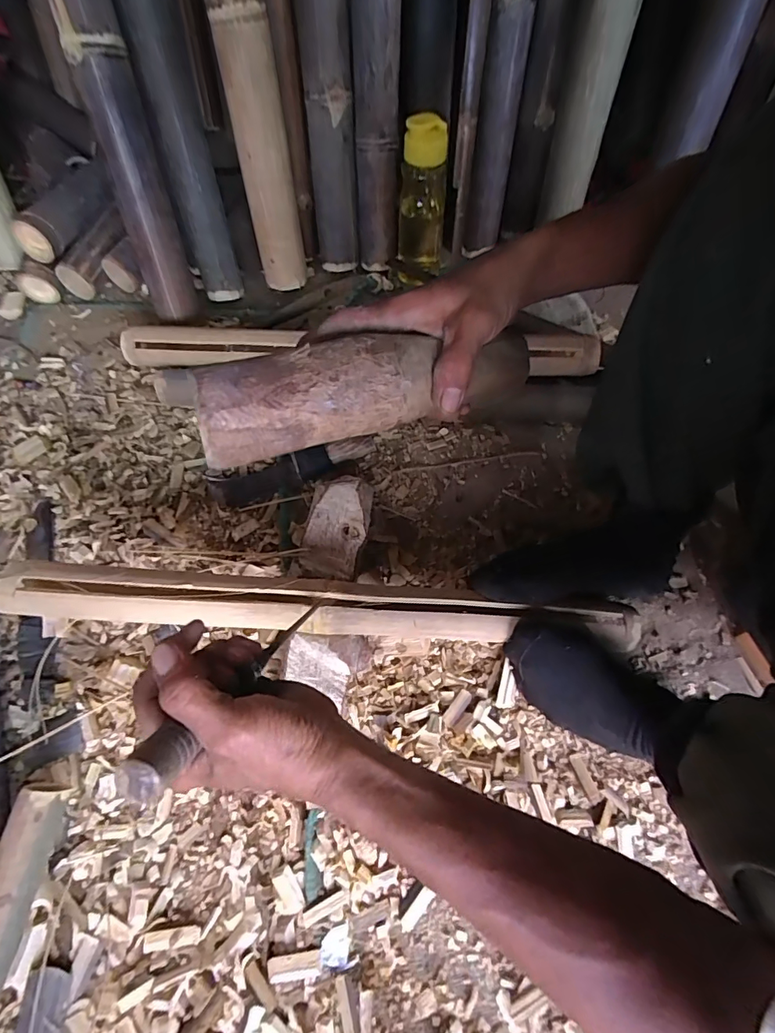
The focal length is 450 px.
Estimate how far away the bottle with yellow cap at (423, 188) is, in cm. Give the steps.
Endpoints: (428, 112), (416, 285)
Real size: about 26.1 cm
Apparent size = sqrt((428 - 416)^2 + (285 - 112)^2) = 173 px
Distance from the camera = focal length * real size / apparent size = 450 * 26.1 / 173 = 67.9 cm
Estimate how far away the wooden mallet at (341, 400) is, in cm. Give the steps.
Endpoints: (196, 422), (526, 344)
Real size: about 23.8 cm
Apparent size = sqrt((526 - 196)^2 + (422 - 344)^2) = 339 px
Distance from the camera = focal length * real size / apparent size = 450 * 23.8 / 339 = 31.6 cm
